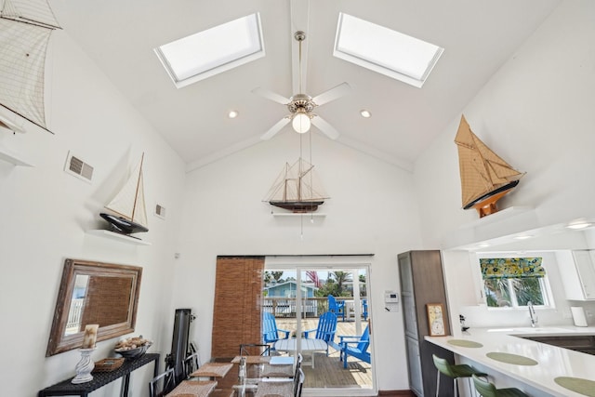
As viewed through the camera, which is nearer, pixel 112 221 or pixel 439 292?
pixel 112 221

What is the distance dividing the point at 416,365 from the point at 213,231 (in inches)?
151

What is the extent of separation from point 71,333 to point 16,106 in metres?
1.92

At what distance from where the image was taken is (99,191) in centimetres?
292

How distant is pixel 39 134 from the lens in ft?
7.35

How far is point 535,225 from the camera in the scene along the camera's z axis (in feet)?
8.24

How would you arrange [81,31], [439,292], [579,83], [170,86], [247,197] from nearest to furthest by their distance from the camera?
1. [579,83]
2. [81,31]
3. [170,86]
4. [439,292]
5. [247,197]

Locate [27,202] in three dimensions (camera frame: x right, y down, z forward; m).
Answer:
(-2.06, 0.03, 2.13)

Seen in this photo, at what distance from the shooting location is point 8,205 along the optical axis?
1.99 m

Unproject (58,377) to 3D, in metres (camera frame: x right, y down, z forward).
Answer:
(-2.01, 1.51, 2.34)

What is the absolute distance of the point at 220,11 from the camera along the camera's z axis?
9.23 feet

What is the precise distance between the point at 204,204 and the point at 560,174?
15.7 feet

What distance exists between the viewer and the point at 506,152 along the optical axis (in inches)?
110

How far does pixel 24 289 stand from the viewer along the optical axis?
6.84 ft

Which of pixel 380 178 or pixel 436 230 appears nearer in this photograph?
pixel 436 230

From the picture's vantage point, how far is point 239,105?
167 inches

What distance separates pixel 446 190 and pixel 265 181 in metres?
3.02

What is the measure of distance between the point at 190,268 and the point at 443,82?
4.65 metres

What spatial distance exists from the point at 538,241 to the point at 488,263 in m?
0.82

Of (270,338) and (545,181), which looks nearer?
(545,181)

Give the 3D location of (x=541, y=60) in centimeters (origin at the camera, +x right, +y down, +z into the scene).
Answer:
(213, -120, 243)

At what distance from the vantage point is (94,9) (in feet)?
7.88

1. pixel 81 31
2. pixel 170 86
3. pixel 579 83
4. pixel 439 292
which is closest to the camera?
pixel 579 83
